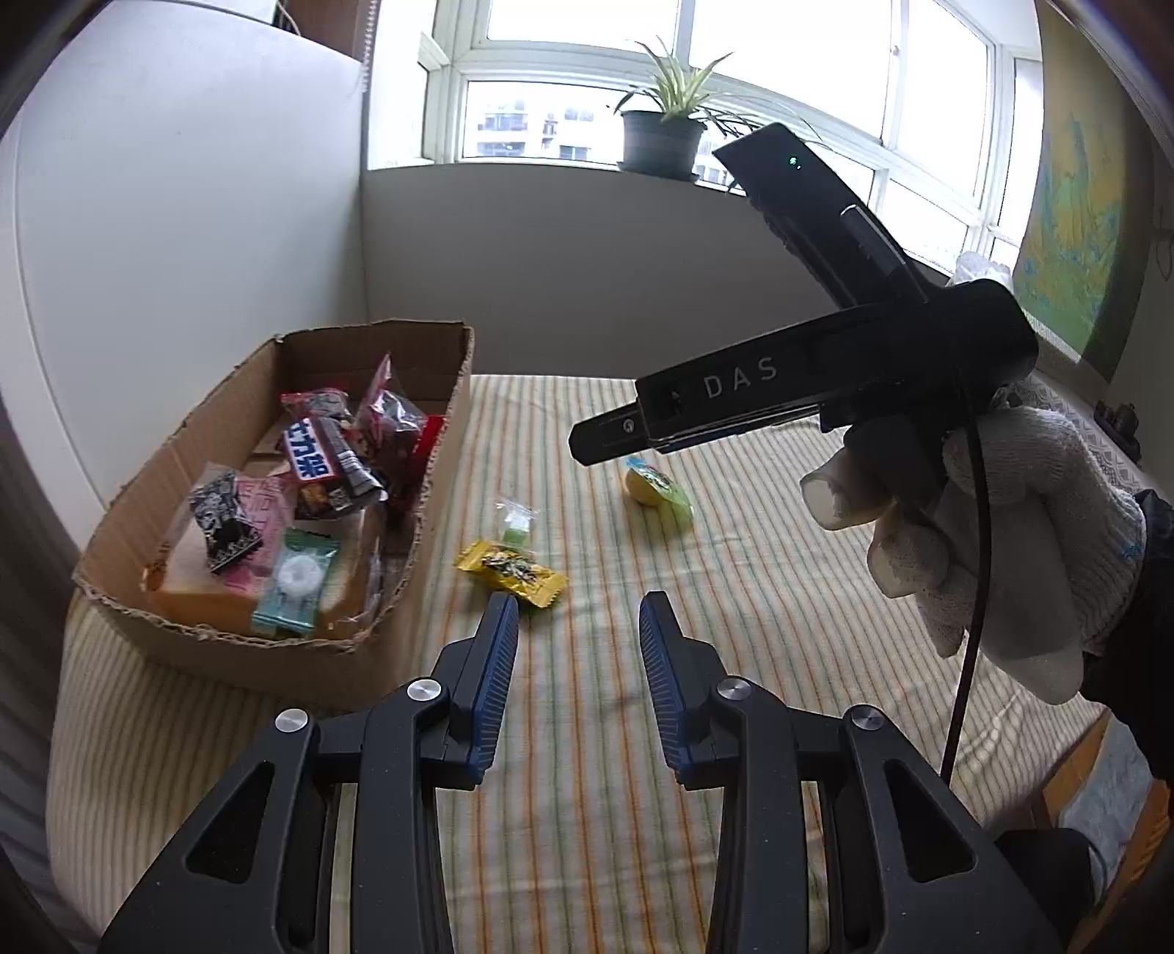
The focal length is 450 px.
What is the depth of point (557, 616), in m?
0.199
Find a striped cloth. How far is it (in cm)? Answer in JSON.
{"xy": [580, 846], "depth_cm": 12.0}
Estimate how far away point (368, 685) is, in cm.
12.6
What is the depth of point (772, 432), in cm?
35.0
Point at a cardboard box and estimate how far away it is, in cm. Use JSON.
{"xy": [340, 674], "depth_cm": 11.7}
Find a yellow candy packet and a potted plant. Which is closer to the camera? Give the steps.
Yellow candy packet: pixel (503, 568), depth ≈ 20.1 cm
Potted plant: pixel (662, 140), depth ≈ 56.8 cm
Comparison: 20.1 < 56.8
Closer to the camera: yellow candy packet
